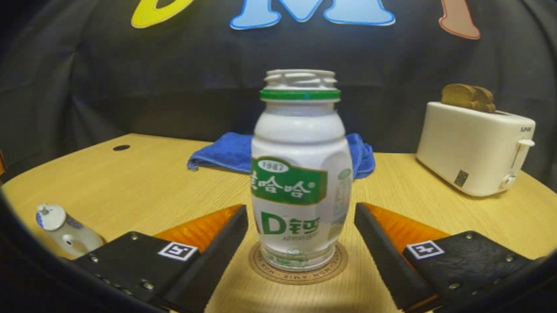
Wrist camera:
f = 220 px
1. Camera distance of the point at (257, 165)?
Roughly 113 millimetres
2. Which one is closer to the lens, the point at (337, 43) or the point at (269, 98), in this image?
The point at (269, 98)
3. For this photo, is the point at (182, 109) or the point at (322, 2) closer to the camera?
The point at (322, 2)
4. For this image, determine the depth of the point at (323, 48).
Roughly 384 millimetres
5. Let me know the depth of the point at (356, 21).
Roughly 336 millimetres
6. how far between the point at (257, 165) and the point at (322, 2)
Roughly 437 millimetres
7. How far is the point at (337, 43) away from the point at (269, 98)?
Roughly 368 millimetres
